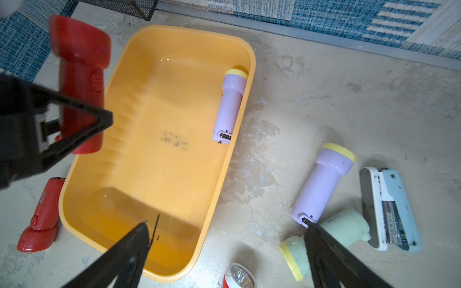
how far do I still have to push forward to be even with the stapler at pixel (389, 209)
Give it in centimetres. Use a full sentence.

Counting only the direction the gripper points, the stapler at pixel (389, 209) is ahead of the jaw tips by 10.3 cm.

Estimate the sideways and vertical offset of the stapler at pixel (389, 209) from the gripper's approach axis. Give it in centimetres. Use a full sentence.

The alignment correction needed for the stapler at pixel (389, 209) in the tool frame is 22.5 cm to the right and 9.2 cm down.

